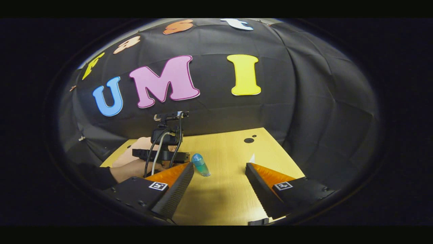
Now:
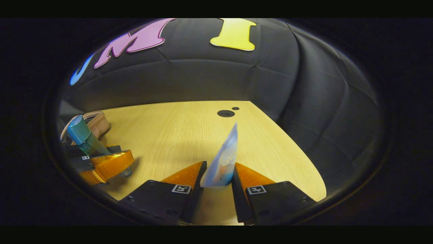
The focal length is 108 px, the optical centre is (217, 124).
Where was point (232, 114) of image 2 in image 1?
[253, 140]
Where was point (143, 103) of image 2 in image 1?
[189, 135]
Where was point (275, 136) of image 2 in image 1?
[276, 151]
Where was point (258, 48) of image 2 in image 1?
[263, 88]
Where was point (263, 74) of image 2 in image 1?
[269, 108]
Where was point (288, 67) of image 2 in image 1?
[288, 97]
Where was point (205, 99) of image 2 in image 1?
[233, 130]
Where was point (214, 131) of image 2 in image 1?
[243, 152]
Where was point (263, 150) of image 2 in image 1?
[268, 159]
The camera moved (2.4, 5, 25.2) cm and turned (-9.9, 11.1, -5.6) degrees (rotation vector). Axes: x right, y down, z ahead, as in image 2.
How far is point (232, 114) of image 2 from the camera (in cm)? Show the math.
Match in image 1: (253, 140)
Lens distortion: small
Corrected for the turn = (253, 140) rotated by (9.9, -11.1, 5.6) degrees = (230, 123)
Disparity in y = 123 − 114 = 9 px, too small to triangulate
Depth by eye ≈ 35.8 cm
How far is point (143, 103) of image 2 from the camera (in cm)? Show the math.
Match in image 1: (189, 135)
Lens distortion: too large to triangulate
Depth by eye ≈ 40.4 cm
